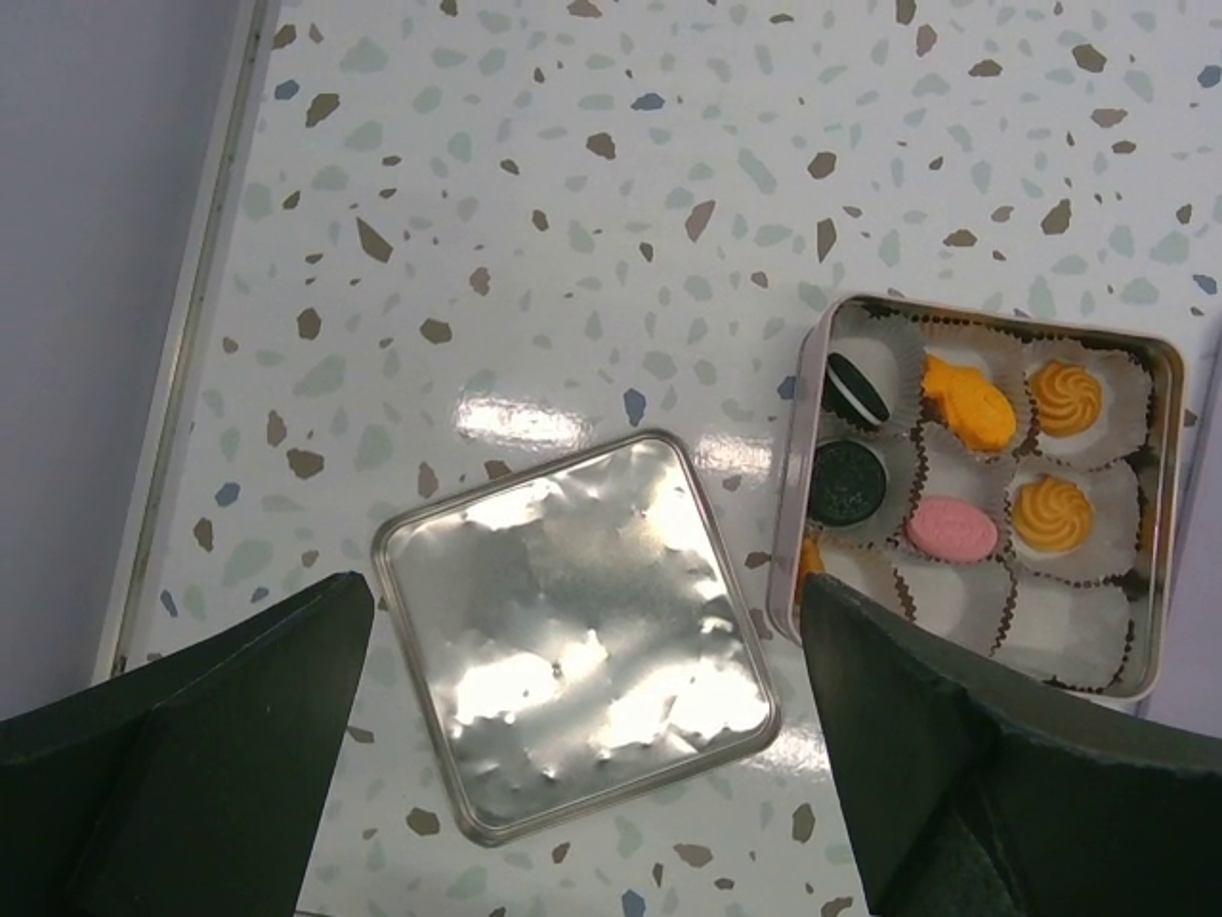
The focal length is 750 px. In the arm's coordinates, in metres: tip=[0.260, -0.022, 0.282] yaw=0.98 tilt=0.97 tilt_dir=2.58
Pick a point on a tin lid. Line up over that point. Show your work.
Tin lid: pixel (566, 600)
Spot straight below the gripper: (622, 568)
Gap right in the image: about -0.031 m
Gap up in the image: about -0.018 m
Image right, in the arm's axes = (cos(yaw), sin(yaw)) = (cos(0.98), sin(0.98)) = (0.557, 0.830)
Image up, in the arm's axes = (-sin(yaw), cos(yaw)) = (-0.830, 0.557)
Move = gap right * image right + gap up * image up = -0.031 * (0.557, 0.830) + (-0.018) * (-0.830, 0.557) = (-0.002, -0.036) m
Target = tip + move = (0.260, -0.022) + (-0.002, -0.036) = (0.258, -0.058) m
Distance to move = sqrt((-0.002)^2 + (-0.036)^2) = 0.036 m
Lined up to begin with (within 0.02 m)? 0.036 >= 0.02, so no
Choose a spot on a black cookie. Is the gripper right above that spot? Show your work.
Black cookie: pixel (846, 478)
Spot straight below the gripper: (622, 568)
Gap right in the image: about 0.121 m
Gap up in the image: about 0.048 m
Image right, in the arm's axes = (cos(yaw), sin(yaw)) = (cos(0.98), sin(0.98)) = (0.557, 0.830)
Image up, in the arm's axes = (-sin(yaw), cos(yaw)) = (-0.830, 0.557)
Move = gap right * image right + gap up * image up = 0.121 * (0.557, 0.830) + 0.048 * (-0.830, 0.557) = (0.028, 0.127) m
Target = tip + move = (0.260, -0.022) + (0.028, 0.127) = (0.288, 0.105) m
Distance to move = sqrt(0.028^2 + 0.127^2) = 0.130 m
Lined up (within 0.02 m)? 0.130 >= 0.02, so no
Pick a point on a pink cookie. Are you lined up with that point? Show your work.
Pink cookie: pixel (948, 526)
Spot straight below the gripper: (622, 568)
Gap right in the image: about 0.168 m
Gap up in the image: about 0.022 m
Image right, in the arm's axes = (cos(yaw), sin(yaw)) = (cos(0.98), sin(0.98)) = (0.557, 0.830)
Image up, in the arm's axes = (-sin(yaw), cos(yaw)) = (-0.830, 0.557)
Move = gap right * image right + gap up * image up = 0.168 * (0.557, 0.830) + 0.022 * (-0.830, 0.557) = (0.075, 0.152) m
Target = tip + move = (0.260, -0.022) + (0.075, 0.152) = (0.335, 0.130) m
Distance to move = sqrt(0.075^2 + 0.152^2) = 0.169 m
Lined up (within 0.02 m)? 0.169 >= 0.02, so no
